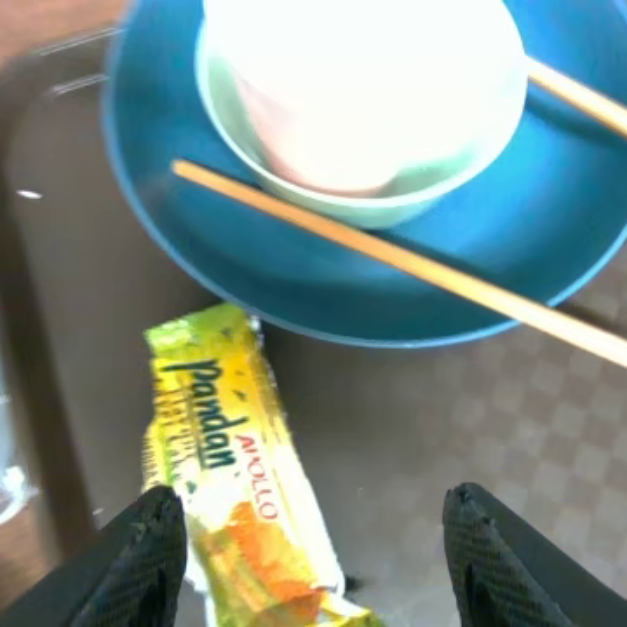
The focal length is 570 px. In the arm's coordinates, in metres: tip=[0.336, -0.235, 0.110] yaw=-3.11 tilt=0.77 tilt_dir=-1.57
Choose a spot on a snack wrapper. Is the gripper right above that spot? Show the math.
Snack wrapper: at (263, 572)
Where the gripper would land: (294, 507)
Gap right in the image ≈ -0.010 m
Gap up in the image ≈ -0.021 m
Image right, in the arm's axes = (cos(yaw), sin(yaw)) = (cos(-3.11), sin(-3.11)) = (-1.000, -0.032)
Image up, in the arm's axes = (-sin(yaw), cos(yaw)) = (0.032, -1.000)
Move = gap right × image right + gap up × image up = -0.010 × (-1.000, -0.032) + (-0.021) × (0.032, -1.000) = (0.009, 0.021) m
Goal = tip + move = (0.336, -0.235) + (0.009, 0.021) = (0.345, -0.214) m
Distance to move = √(0.009² + 0.021²) = 0.023 m
Lined up (within 0.02 m)? 0.023 ≥ 0.02, so no
